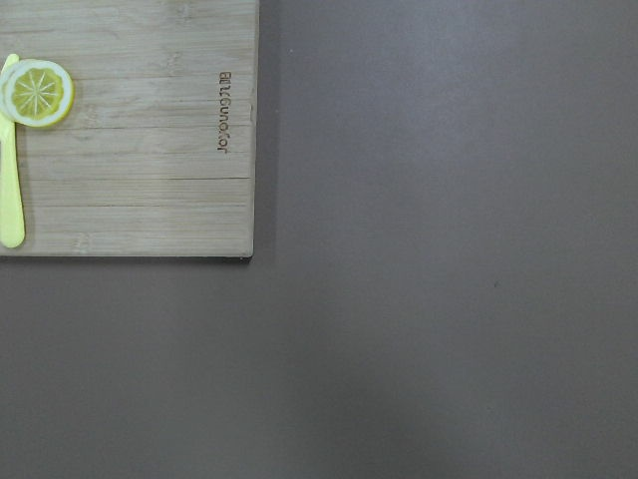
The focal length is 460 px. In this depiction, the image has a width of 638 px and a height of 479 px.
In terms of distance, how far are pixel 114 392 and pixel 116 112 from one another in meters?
0.24

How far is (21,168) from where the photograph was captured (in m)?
0.40

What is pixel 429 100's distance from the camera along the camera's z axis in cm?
38.6

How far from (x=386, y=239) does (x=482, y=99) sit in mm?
141

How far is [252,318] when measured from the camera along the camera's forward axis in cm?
38.3

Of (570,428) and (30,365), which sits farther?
(30,365)

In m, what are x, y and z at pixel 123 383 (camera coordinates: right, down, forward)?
(-0.166, 0.123, 0.389)

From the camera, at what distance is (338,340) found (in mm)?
375

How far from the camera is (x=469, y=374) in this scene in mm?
362

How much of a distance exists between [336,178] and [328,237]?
0.165 ft

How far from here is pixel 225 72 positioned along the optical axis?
0.39 meters

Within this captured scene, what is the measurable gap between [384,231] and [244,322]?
0.14m

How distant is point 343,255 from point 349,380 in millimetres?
100

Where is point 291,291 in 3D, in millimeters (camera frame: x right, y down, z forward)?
(-24, 45, 382)

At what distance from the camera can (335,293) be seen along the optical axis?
379mm

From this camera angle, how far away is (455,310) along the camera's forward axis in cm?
36.8

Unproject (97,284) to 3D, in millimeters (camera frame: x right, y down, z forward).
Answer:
(-193, 41, 400)

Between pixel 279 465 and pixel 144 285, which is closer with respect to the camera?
pixel 279 465

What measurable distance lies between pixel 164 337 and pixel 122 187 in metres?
0.13

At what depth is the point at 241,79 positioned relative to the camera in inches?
15.25

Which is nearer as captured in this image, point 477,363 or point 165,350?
point 477,363
